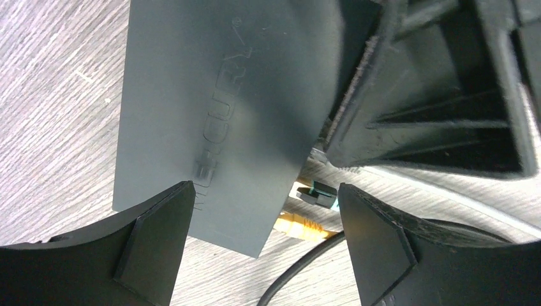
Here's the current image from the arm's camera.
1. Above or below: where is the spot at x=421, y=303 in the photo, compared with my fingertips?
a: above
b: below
b: below
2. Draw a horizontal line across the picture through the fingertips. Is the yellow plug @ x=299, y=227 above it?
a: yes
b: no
b: no
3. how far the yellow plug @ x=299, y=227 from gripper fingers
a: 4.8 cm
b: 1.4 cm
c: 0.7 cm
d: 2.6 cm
a: 4.8 cm
